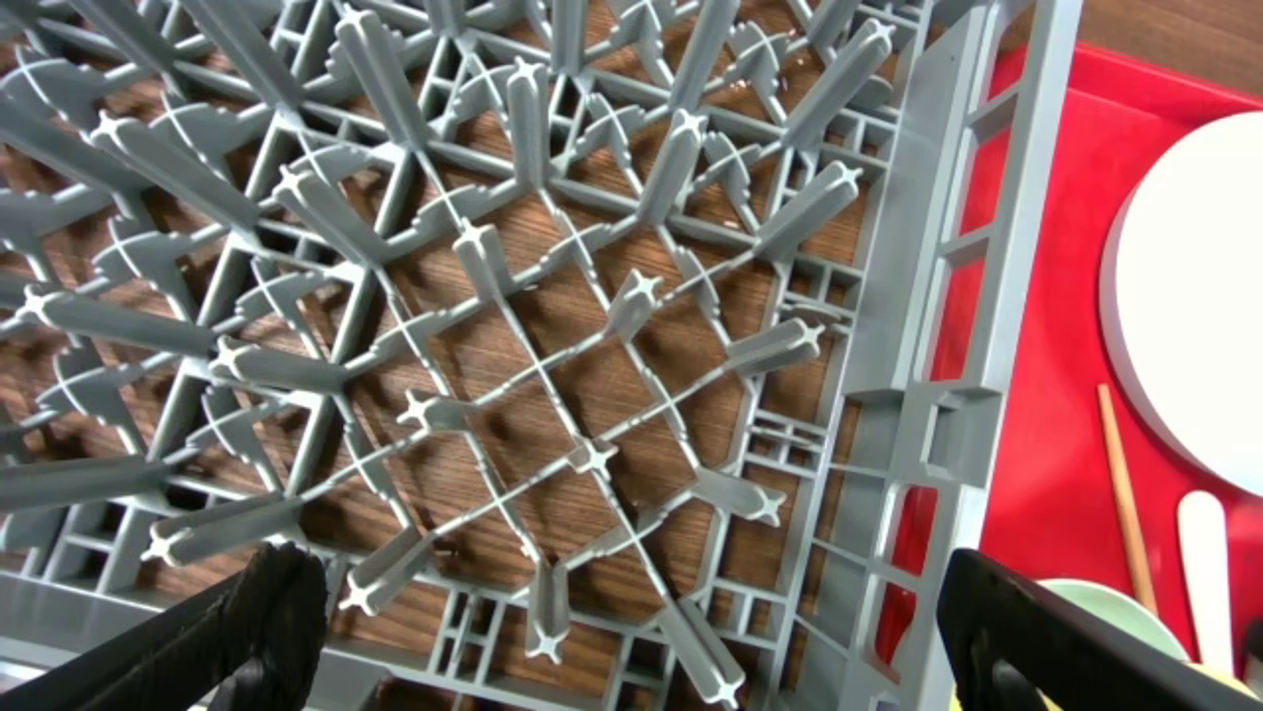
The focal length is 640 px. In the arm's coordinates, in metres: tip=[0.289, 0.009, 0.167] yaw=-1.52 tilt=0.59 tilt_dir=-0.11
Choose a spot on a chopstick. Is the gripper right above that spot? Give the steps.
Chopstick: at (1133, 540)
Spot straight below the gripper: (584, 490)
Offset right in the picture ≈ 0.252 m
Offset up in the picture ≈ -0.024 m
Picture right, in the arm's axes = (cos(yaw), sin(yaw)) = (cos(-1.52), sin(-1.52)) = (0.051, -0.999)
Picture up, in the arm's axes = (-sin(yaw), cos(yaw)) = (0.999, 0.051)
Move = offset right × picture right + offset up × picture up = 0.252 × (0.051, -0.999) + (-0.024) × (0.999, 0.051) = (-0.011, -0.253) m
Goal = tip + move = (0.289, 0.009) + (-0.011, -0.253) = (0.278, -0.244) m
Distance to move = √((-0.011)² + (-0.253)²) = 0.253 m
Lined up (within 0.02 m)? 0.253 ≥ 0.02, so no
